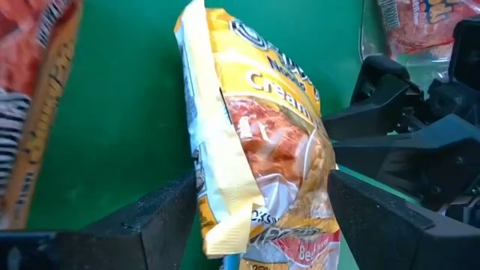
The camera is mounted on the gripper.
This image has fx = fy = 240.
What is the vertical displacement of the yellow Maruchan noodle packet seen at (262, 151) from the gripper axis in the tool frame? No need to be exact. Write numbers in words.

eighteen millimetres up

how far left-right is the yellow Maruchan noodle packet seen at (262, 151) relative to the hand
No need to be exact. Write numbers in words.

two millimetres to the left

